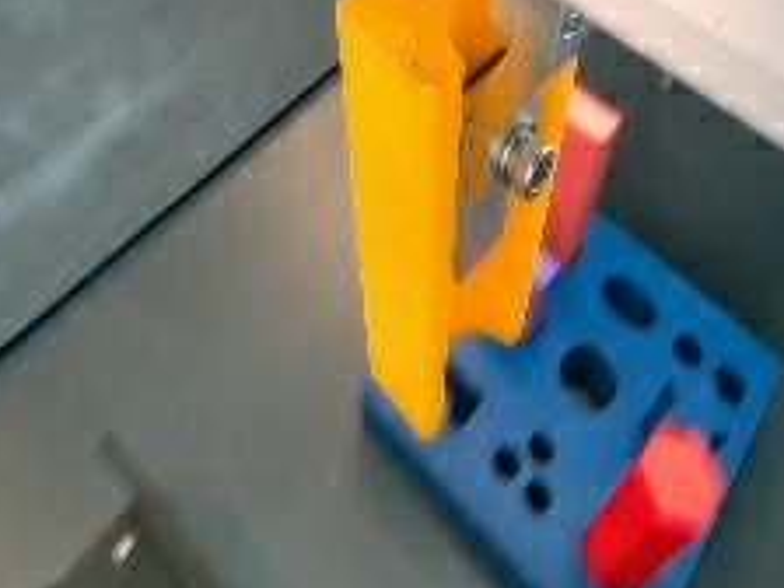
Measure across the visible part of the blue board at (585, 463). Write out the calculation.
Real span ≈ 24.2 cm
Opposite edges: (484, 552), (740, 329)
Span in pixels = √((740 - 484)² + (552 - 329)²) = 340 px
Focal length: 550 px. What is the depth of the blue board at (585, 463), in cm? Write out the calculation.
Depth = focal length × real span / span in pixels = 550 × 24.2 / 340 = 39.1 cm
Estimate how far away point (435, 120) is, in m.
0.105
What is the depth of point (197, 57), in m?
0.538
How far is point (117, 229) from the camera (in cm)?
49.9
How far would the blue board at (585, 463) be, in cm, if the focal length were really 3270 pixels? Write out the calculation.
Depth = focal length × real span / span in pixels = 3270 × 24.2 / 340 = 232.7 cm
